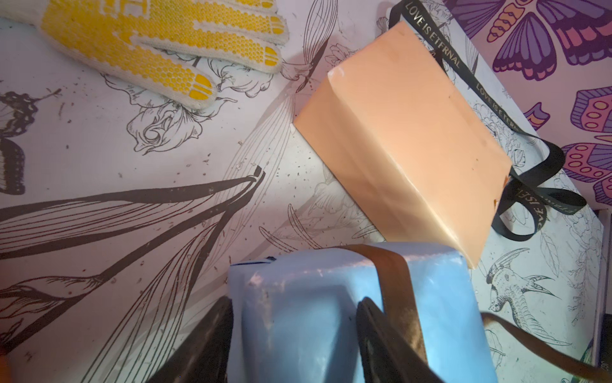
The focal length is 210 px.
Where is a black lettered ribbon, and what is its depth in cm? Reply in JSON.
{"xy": [523, 190], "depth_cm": 29.1}
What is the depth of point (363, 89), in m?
0.154
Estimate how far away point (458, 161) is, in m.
0.175
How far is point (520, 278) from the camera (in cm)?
26.7
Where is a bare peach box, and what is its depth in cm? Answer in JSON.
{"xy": [387, 121], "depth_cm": 15.6}
